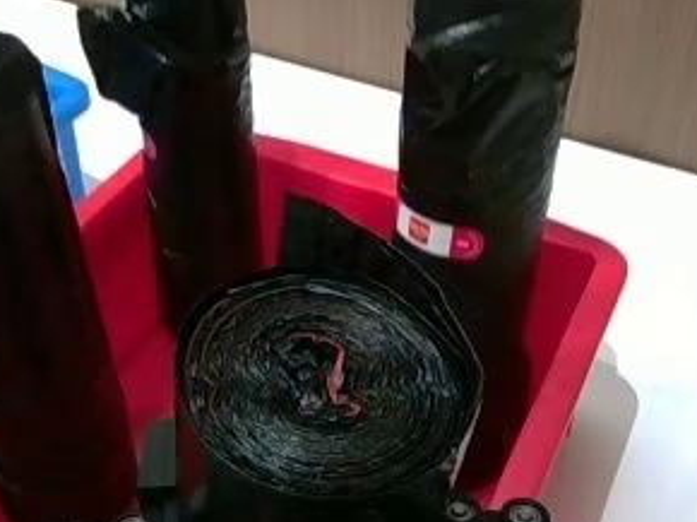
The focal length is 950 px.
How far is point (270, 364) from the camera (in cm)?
12.8
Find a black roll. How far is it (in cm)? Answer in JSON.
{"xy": [493, 22], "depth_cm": 24.2}
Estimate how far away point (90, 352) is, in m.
0.273
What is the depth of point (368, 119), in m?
0.504
